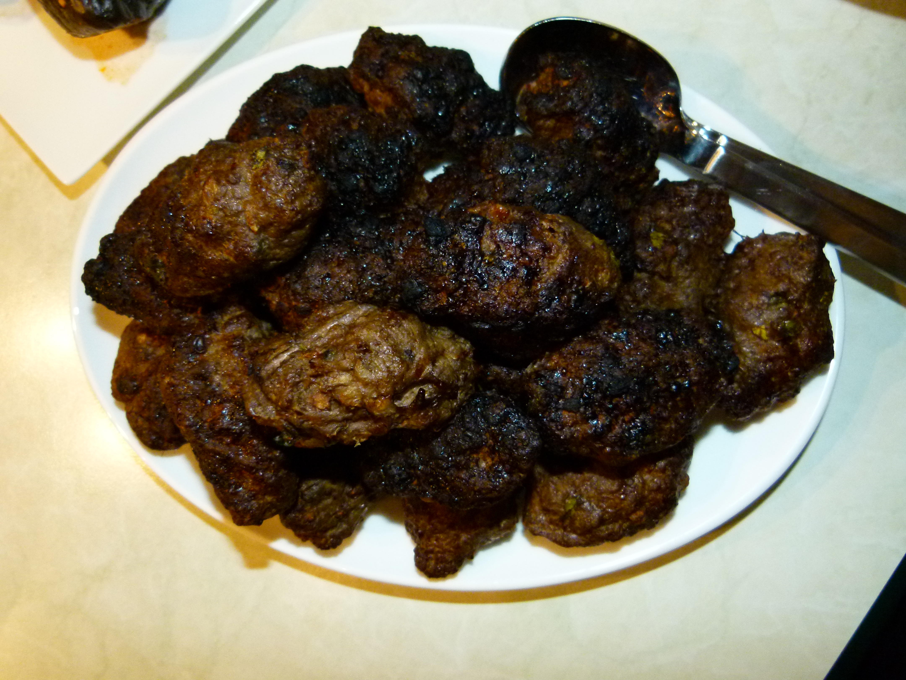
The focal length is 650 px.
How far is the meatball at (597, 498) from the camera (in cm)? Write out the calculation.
Opposite edges: (524, 506), (688, 484)
True span: about 6.6 cm
Apparent span = sqrt((688 - 524)^2 + (506 - 484)^2) = 165 px
Depth = focal length * true span / apparent span = 650 * 6.6 / 165 = 26.0 cm
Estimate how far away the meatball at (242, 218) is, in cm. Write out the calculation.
Opposite edges: (139, 221), (316, 221)
True span: about 7.0 cm
Apparent span = 316 - 139 = 177 px
Depth = focal length * true span / apparent span = 650 * 7.0 / 177 = 25.7 cm
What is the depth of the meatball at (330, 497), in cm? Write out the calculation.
Opposite edges: (326, 448), (326, 549)
True span: about 4.0 cm
Apparent span = 549 - 448 = 101 px
Depth = focal length * true span / apparent span = 650 * 4.0 / 101 = 25.7 cm
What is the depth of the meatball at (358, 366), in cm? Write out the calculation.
Opposite edges: (244, 402), (473, 349)
True span: about 8.5 cm
Apparent span = sqrt((473 - 244)^2 + (402 - 349)^2) = 235 px
Depth = focal length * true span / apparent span = 650 * 8.5 / 235 = 23.5 cm
